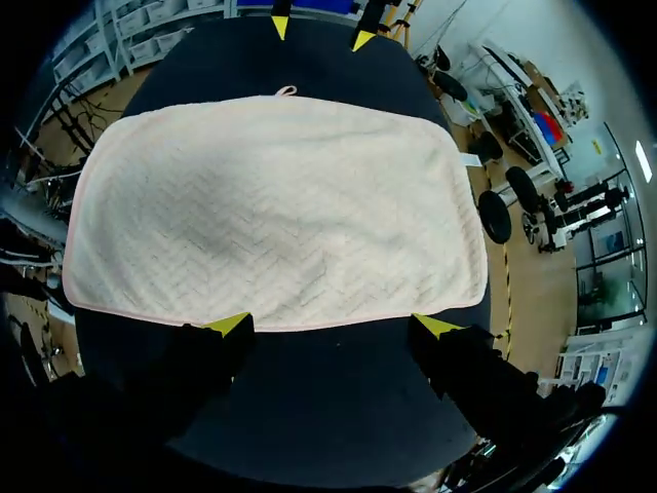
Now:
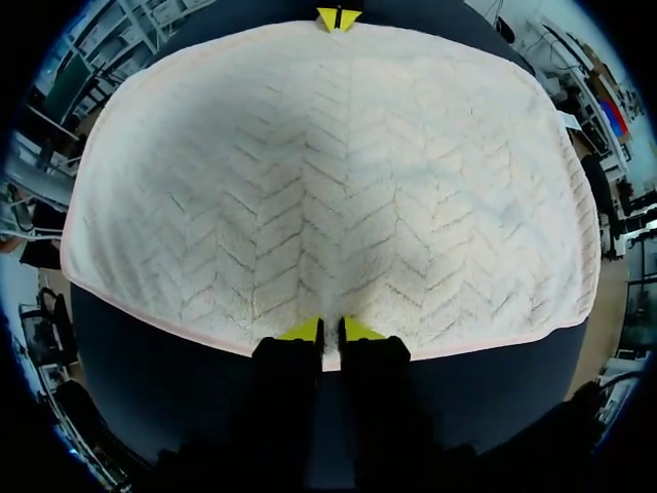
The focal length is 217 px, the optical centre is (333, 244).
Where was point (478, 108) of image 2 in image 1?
[383, 170]
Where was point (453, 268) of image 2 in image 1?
[358, 274]
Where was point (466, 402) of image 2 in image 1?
[386, 352]
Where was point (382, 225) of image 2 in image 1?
[318, 256]
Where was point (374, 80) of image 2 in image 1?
[313, 159]
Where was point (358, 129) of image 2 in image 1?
[303, 200]
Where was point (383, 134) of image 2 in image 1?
[317, 202]
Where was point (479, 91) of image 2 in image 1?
[387, 154]
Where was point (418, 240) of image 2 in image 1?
[337, 262]
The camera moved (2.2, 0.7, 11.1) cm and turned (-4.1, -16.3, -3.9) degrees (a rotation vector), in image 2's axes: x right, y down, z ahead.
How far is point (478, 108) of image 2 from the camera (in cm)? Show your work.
Match in image 1: (383, 170)
Lens distortion: too large to triangulate
Depth ≈ 13.1 cm
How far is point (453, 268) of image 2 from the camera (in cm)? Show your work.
Match in image 1: (358, 274)
Lens distortion: too large to triangulate
Depth ≈ 10.9 cm
